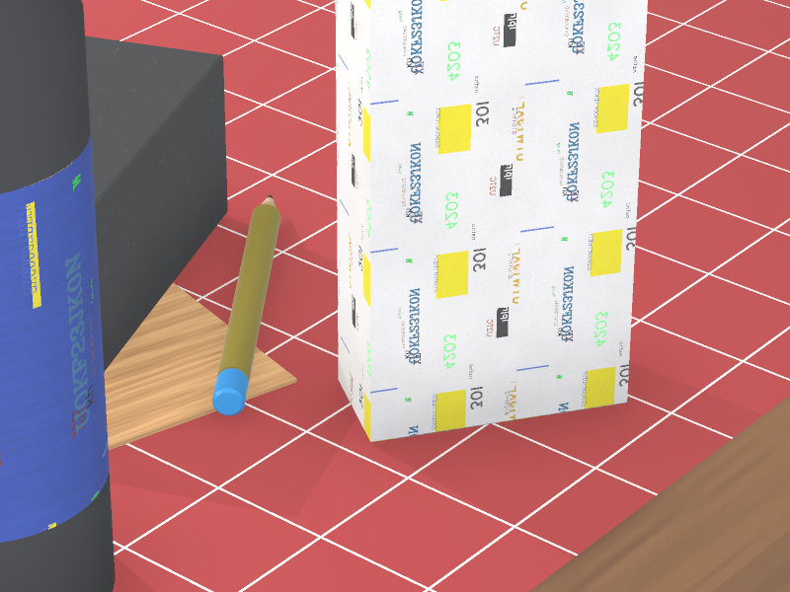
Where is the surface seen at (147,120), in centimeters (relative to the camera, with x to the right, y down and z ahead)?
(-8.4, -6.0, 98.7)

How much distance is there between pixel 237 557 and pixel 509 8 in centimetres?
18.6

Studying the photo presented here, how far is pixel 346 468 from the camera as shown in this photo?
0.922 meters

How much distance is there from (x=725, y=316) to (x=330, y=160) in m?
0.182

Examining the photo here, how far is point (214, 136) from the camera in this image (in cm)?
103.8

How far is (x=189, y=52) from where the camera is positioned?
1034 mm

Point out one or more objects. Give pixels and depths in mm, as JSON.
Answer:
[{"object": "pen", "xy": [247, 310], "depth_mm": 984}]

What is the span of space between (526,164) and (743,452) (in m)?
0.464

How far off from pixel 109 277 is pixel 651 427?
0.608ft

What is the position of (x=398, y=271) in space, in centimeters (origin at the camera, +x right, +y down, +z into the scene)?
(0.1, -0.8, 90.5)

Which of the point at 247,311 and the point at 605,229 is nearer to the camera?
the point at 605,229

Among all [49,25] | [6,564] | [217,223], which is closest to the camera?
[49,25]

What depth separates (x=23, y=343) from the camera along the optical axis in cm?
78.8

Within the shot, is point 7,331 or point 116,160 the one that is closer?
point 7,331

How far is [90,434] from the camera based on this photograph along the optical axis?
0.824 meters

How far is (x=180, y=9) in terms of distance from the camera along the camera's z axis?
1.225 metres

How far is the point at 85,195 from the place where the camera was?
2.596 ft

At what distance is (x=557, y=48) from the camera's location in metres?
0.881
